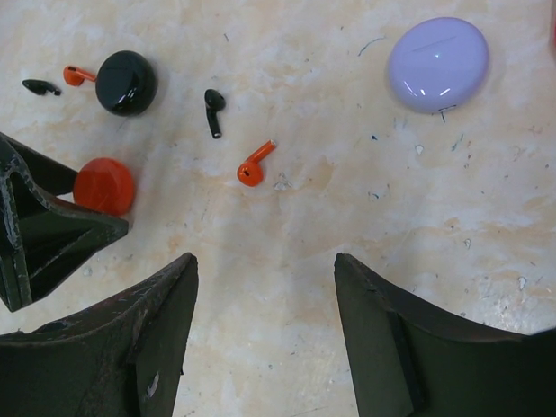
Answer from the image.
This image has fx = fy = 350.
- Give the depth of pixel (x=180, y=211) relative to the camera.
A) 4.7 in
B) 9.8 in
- B
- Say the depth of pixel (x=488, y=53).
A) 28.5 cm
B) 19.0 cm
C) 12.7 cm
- B
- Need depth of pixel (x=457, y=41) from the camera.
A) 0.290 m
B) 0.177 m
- B
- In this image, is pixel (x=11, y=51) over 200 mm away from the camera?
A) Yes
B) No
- A
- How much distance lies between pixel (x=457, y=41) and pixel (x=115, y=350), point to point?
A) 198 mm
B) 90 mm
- A
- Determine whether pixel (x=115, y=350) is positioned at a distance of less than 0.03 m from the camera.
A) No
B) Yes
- A
